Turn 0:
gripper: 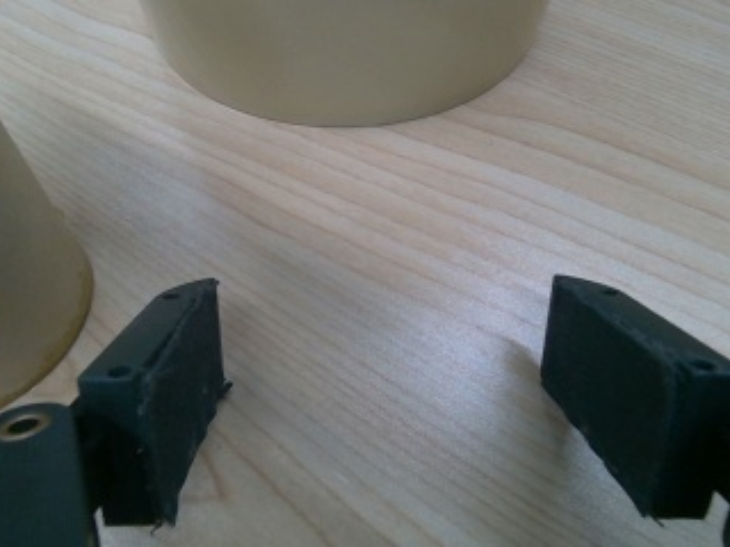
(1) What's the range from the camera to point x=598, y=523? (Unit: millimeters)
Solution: about 95 mm
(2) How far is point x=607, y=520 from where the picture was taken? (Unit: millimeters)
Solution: about 96 mm
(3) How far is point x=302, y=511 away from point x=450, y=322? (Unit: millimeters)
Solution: about 51 mm
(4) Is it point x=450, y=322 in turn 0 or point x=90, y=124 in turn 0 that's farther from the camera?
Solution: point x=90, y=124 in turn 0
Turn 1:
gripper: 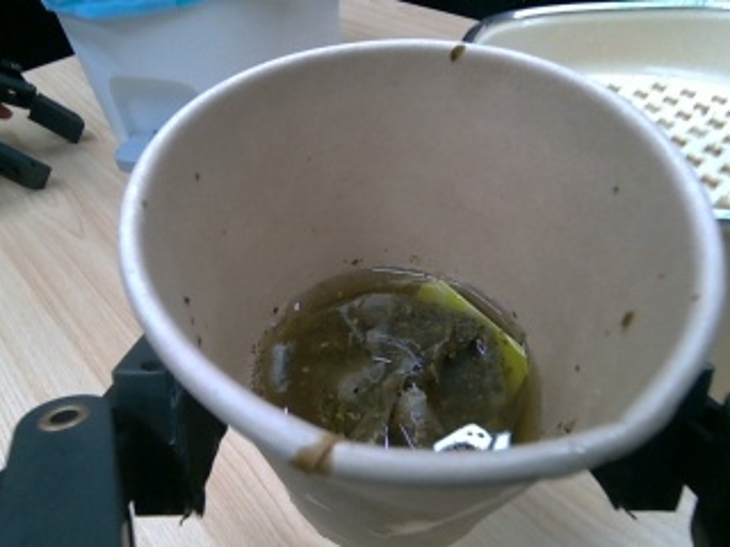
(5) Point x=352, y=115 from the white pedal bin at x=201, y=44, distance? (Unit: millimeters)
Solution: about 226 mm
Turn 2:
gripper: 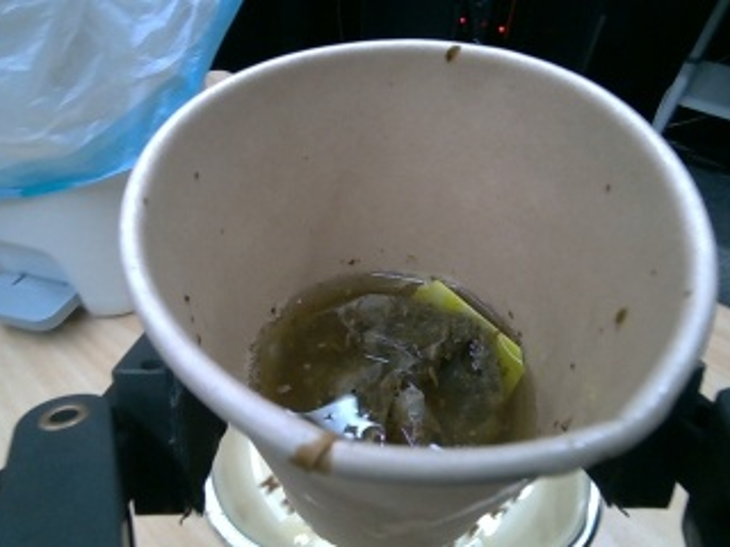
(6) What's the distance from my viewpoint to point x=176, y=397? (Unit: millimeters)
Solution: about 68 mm
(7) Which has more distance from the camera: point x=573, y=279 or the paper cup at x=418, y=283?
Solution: the paper cup at x=418, y=283
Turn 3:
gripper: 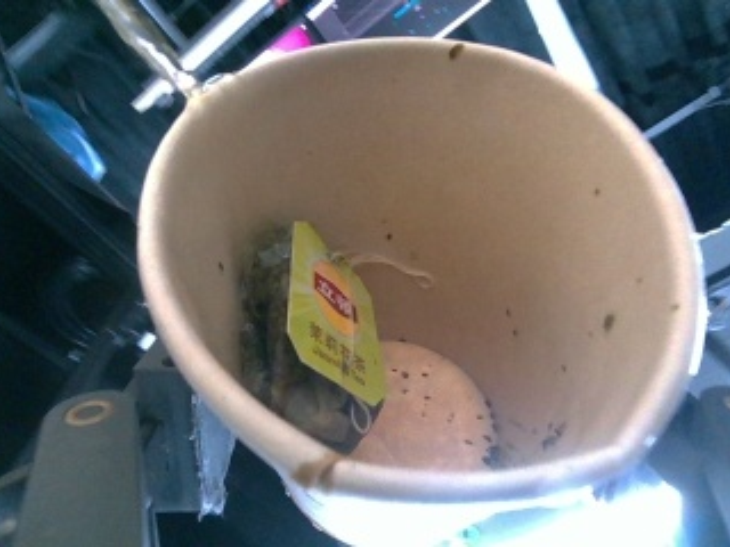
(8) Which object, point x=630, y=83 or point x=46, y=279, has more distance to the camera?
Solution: point x=630, y=83
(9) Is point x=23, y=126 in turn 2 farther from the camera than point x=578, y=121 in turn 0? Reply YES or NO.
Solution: YES
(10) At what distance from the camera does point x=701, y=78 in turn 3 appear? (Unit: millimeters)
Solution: about 2486 mm
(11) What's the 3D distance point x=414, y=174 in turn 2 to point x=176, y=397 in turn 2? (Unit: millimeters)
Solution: about 77 mm
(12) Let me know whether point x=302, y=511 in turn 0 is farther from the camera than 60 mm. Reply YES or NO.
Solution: YES
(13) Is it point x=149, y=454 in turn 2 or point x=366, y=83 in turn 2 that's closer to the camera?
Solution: point x=149, y=454 in turn 2
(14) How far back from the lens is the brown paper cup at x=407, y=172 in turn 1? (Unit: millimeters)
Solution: about 119 mm
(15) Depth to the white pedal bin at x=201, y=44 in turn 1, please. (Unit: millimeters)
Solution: about 282 mm
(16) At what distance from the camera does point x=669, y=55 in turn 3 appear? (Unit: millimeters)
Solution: about 2410 mm
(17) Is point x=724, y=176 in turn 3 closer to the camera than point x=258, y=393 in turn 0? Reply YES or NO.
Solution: NO
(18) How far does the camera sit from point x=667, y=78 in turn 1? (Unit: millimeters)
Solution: about 212 mm
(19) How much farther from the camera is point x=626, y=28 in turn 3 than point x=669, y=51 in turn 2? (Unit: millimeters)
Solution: 598 mm
